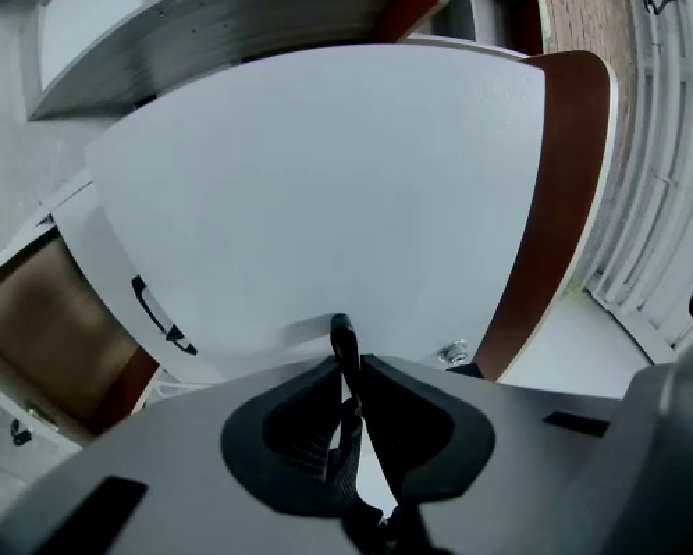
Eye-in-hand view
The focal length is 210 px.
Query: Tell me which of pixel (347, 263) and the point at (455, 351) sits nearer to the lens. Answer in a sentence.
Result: Pixel (347, 263) is closest.
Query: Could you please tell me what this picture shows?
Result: A wide-angle camera looks past a black two-fingered gripper holding a dark object towards a large white panel, with a dark handle to the left and a reddish-brown strip to the right.
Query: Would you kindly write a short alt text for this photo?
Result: Fisheye view of a black gripper in front of a white panel with reddish-brown trim.
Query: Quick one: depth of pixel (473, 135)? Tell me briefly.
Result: Estimated at 106 mm.
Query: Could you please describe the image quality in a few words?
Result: Dim, slightly soft, with wide-angle distortion.
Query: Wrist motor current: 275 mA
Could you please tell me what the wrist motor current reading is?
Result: The wrist motor current is 275 mA.
